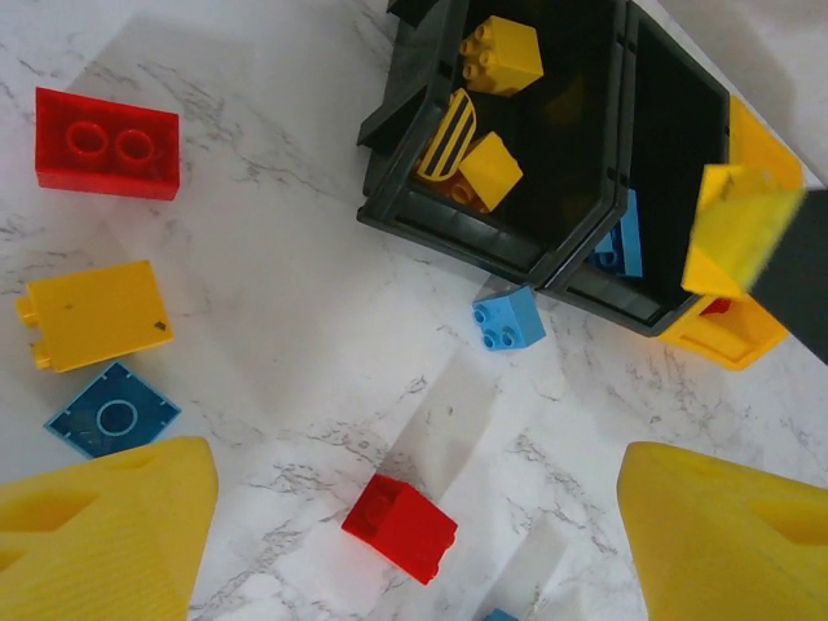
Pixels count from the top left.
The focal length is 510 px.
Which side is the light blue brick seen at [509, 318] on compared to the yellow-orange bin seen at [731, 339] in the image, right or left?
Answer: Left.
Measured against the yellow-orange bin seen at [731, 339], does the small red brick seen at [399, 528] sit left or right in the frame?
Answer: Left.
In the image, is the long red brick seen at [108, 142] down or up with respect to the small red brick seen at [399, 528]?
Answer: Up.
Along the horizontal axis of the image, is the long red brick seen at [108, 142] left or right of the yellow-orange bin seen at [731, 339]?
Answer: Left.
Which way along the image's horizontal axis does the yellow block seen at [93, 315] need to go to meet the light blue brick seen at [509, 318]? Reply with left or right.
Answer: Right.
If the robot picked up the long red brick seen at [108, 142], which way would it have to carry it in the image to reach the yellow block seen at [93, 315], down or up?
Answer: Down.
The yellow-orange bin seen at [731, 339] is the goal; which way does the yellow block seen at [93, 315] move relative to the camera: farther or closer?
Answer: Farther.
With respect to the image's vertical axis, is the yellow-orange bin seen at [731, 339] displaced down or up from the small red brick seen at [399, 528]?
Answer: Up.
